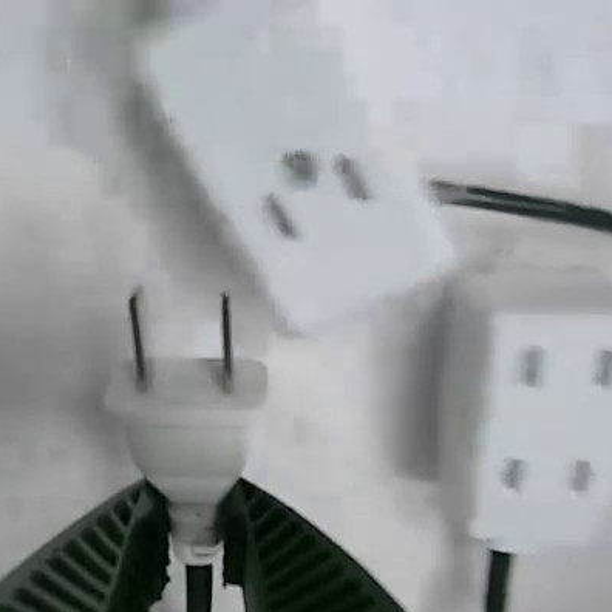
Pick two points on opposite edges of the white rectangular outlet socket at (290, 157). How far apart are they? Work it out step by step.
True size ≈ 2.6 cm
Endpoints: (210, 201), (366, 116)
Apparent size = sqrt((366 - 210)^2 + (201 - 116)^2) = 178 px
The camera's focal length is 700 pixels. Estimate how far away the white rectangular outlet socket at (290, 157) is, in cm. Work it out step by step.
Distance from the camera = focal length * true size / apparent size = 700 * 2.6 / 178 = 10.2 cm
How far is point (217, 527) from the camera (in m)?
0.122
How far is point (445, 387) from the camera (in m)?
0.142
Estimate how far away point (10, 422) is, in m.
0.145
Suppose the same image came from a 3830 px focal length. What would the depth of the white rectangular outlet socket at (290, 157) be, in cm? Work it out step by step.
Distance from the camera = focal length * true size / apparent size = 3830 * 2.6 / 178 = 55.9 cm
